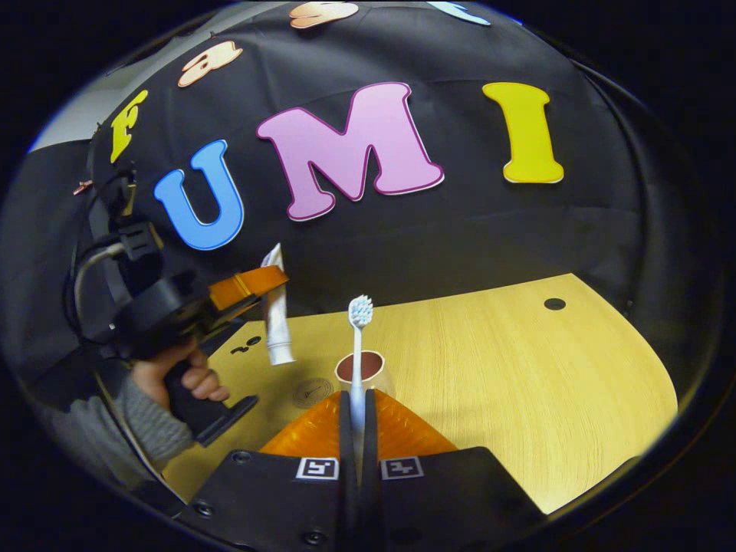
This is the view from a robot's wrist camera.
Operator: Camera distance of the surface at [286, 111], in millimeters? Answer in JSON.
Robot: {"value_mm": 416}
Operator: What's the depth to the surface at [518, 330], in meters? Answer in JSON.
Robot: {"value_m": 0.413}
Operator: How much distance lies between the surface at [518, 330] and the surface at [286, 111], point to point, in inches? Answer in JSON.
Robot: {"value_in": 28.7}
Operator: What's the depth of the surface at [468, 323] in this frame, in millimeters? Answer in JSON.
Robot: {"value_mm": 495}
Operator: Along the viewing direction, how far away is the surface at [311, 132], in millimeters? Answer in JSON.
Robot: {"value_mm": 439}
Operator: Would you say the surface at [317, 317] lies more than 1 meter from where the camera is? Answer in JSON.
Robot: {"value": false}
